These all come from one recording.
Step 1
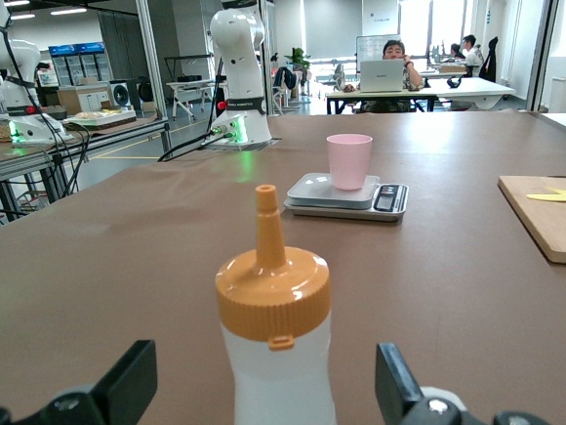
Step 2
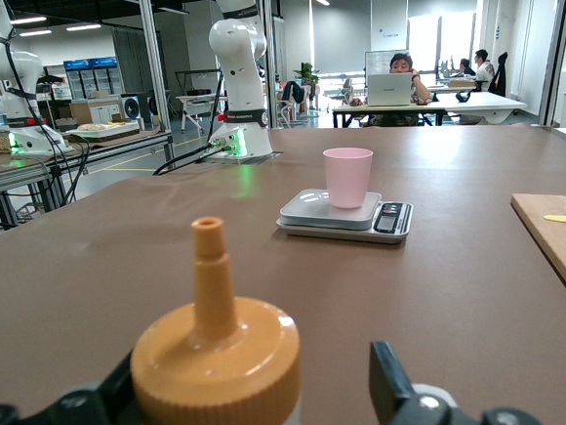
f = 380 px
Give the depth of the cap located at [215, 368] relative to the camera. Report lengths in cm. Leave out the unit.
10.9

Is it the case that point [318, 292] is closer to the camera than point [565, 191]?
Yep

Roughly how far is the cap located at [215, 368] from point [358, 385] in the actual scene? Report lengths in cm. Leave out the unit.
22.7

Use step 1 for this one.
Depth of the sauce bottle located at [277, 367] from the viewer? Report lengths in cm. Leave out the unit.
16.2

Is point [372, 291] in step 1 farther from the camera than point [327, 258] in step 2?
Nope

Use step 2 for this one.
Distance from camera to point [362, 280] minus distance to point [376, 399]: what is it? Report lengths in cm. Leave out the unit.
31.6

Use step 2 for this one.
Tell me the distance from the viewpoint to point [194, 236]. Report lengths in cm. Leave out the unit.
11.5

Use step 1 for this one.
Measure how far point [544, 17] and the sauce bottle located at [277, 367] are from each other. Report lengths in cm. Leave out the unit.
186.3

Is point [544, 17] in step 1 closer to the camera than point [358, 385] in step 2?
Nope

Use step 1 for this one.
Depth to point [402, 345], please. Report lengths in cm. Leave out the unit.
34.1

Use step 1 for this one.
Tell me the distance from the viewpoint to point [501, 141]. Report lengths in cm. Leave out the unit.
108.9

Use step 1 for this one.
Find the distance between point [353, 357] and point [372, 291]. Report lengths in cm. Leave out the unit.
10.9

